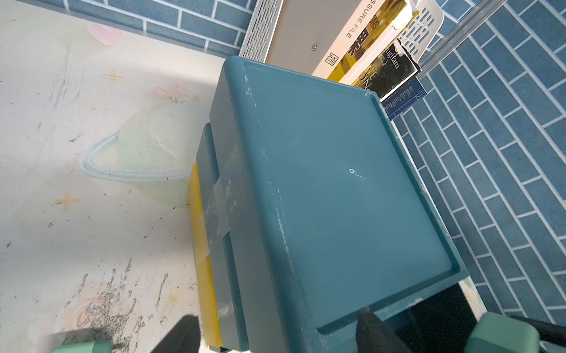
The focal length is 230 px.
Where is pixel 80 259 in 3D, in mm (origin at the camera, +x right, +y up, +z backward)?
(-239, -92, -266)

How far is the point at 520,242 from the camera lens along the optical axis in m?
0.58

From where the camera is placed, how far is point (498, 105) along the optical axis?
24.70 inches

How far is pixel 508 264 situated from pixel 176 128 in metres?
0.83

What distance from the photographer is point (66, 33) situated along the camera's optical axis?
0.39m

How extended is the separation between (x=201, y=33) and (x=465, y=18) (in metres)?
0.72

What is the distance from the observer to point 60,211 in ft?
0.91

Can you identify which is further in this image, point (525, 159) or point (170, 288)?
point (525, 159)

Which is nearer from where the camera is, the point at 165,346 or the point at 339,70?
the point at 165,346

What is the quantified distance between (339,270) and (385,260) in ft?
0.15

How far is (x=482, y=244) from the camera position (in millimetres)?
642

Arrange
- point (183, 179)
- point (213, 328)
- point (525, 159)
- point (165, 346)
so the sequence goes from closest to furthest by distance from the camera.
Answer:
point (165, 346) → point (213, 328) → point (183, 179) → point (525, 159)

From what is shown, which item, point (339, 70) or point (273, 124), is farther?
point (339, 70)

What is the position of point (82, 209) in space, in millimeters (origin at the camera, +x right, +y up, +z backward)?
(-256, -39, -290)

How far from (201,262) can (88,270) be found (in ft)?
0.43

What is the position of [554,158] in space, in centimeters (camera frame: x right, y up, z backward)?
(60.5, 3.8, -53.8)

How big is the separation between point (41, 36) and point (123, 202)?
0.30 metres

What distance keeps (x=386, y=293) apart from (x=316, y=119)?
139 mm

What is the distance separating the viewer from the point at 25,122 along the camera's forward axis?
30.5 cm

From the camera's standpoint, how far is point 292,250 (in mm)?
137

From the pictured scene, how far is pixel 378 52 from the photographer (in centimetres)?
39.7

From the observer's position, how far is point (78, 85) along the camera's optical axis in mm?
362

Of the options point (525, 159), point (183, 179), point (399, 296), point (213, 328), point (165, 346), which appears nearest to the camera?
point (165, 346)
